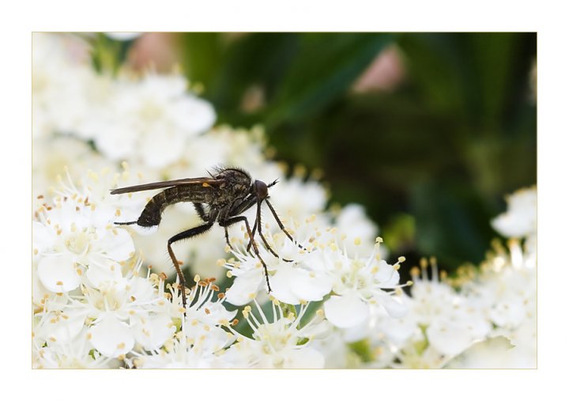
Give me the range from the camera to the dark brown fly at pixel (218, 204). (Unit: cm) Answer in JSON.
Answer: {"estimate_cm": 7.7}
